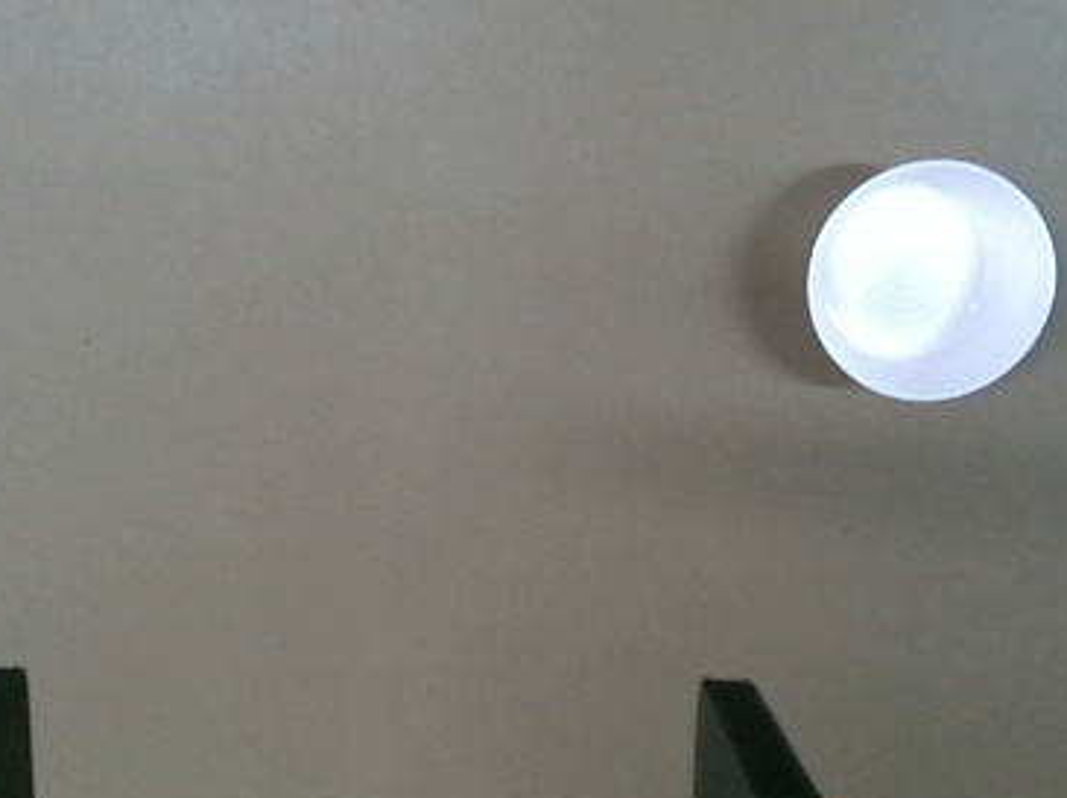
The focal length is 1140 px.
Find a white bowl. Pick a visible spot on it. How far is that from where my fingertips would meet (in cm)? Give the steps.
Where the fingertips would meet: at (364, 745), depth: about 16.4 cm
White bowl: at (936, 258), depth: about 59.5 cm
Forward = object depth - fingertip depth = 59.5 - 16.4 = 43.1 cm
Right of the fingertips: about 27.4 cm
Down from the fingertips: about -9.3 cm
Total distance = sqrt(forward^2 + right^2 + down^2) = sqrt(43.1^2 + 27.4^2 + (-9.3)^2) = 51.9 cm
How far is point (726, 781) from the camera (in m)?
0.136
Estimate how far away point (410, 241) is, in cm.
62.0
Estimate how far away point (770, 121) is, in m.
0.595
